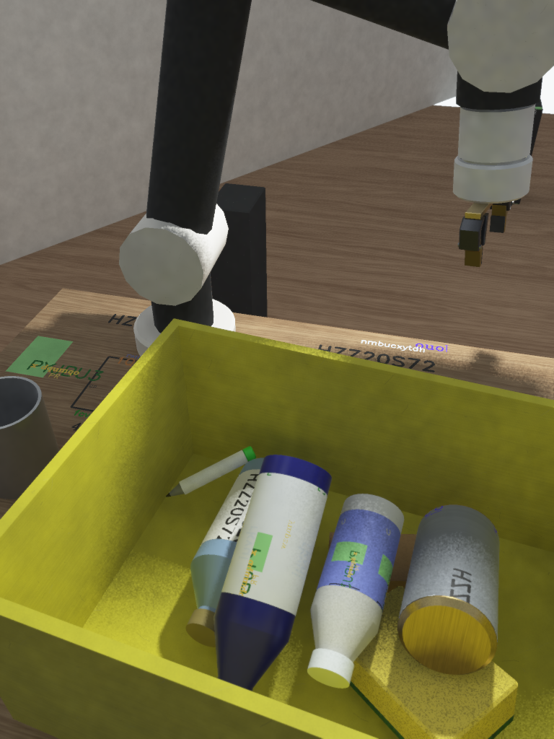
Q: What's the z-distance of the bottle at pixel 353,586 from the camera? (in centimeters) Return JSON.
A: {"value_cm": 46.1}
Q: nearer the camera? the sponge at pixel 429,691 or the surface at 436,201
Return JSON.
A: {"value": "sponge at pixel 429,691"}
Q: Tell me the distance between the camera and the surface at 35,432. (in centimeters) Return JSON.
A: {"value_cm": 62.0}
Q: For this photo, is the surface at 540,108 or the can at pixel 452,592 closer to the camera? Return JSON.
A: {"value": "can at pixel 452,592"}
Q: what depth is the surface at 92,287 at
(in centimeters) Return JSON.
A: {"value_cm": 263.5}
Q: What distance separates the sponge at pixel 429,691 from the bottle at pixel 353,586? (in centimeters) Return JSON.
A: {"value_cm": 8.4}
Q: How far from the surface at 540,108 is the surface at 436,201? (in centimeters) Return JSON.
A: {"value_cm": 61.2}
